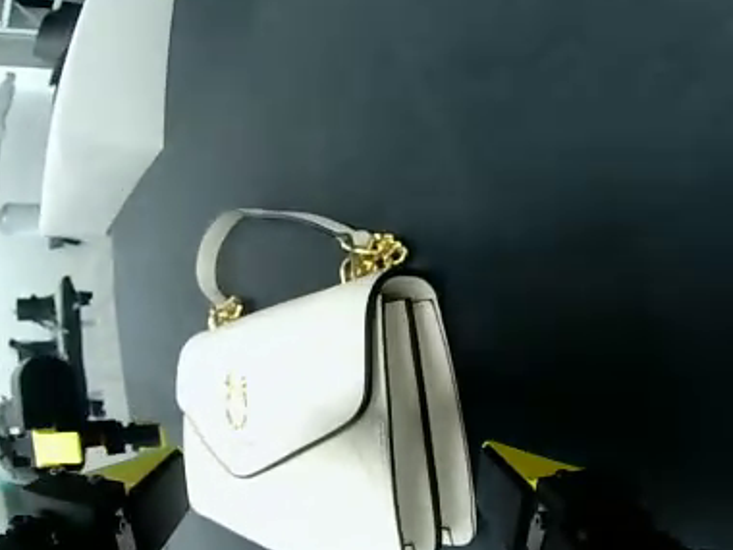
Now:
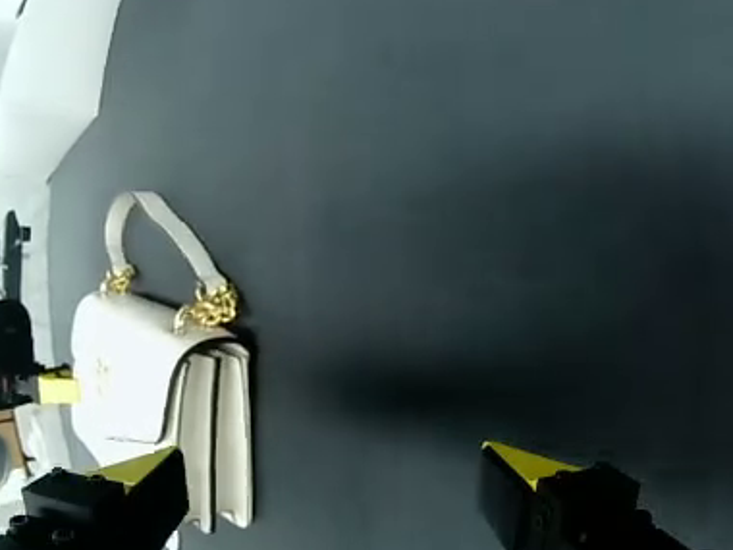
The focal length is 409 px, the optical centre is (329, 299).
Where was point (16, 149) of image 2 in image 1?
[73, 198]
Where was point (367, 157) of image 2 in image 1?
[507, 111]
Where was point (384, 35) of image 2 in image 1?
[491, 1]
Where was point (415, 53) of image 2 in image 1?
[528, 11]
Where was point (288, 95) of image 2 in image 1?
[399, 73]
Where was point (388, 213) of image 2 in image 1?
[545, 160]
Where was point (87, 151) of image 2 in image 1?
[153, 191]
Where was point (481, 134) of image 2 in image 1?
[615, 70]
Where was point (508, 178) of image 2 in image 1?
[652, 105]
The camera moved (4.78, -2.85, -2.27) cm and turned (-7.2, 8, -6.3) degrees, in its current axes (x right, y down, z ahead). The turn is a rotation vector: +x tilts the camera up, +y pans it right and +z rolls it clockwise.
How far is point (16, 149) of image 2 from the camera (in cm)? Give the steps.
Same point in image 1: (73, 198)
Lens distortion: too large to triangulate
Estimated depth ≈ 45.3 cm
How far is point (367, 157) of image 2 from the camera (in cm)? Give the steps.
Same point in image 1: (507, 111)
Lens distortion: too large to triangulate
Estimated depth ≈ 17.0 cm
